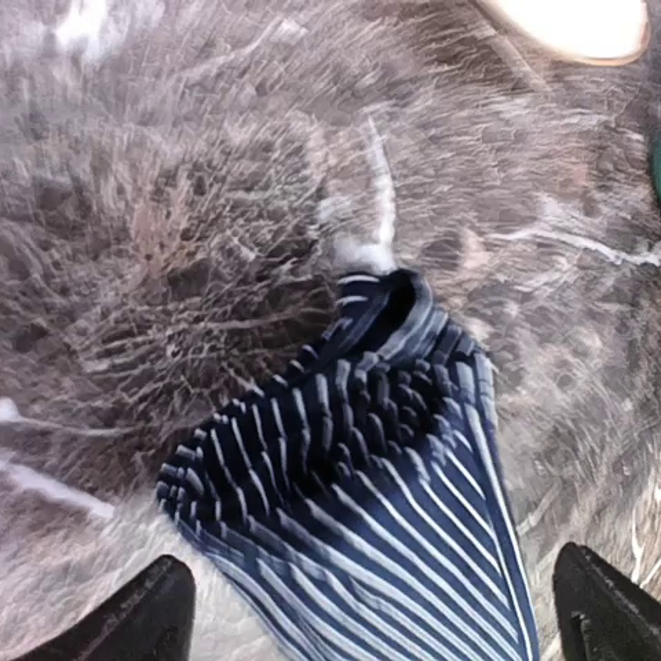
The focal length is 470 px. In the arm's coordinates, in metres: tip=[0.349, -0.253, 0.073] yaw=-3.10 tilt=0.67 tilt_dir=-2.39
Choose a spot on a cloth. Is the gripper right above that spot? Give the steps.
Cloth: pixel (340, 492)
Where the gripper would land: (313, 531)
Offset right in the image ≈ 0.008 m
Offset up in the image ≈ 0.011 m
Image right, in the arm's axes = (cos(yaw), sin(yaw)) = (cos(-3.10), sin(-3.10)) = (-0.999, -0.042)
Image up, in the arm's axes = (-sin(yaw), cos(yaw)) = (0.042, -0.999)
Move = offset right * image right + offset up * image up = 0.008 * (-0.999, -0.042) + 0.011 * (0.042, -0.999) = (-0.008, -0.011) m
Target = tip + move = (0.349, -0.253) + (-0.008, -0.011) = (0.341, -0.264) m
Distance to move = sqrt((-0.008)^2 + (-0.011)^2) = 0.014 m
Lined up (within 0.02 m)? 0.014 < 0.02, so yes
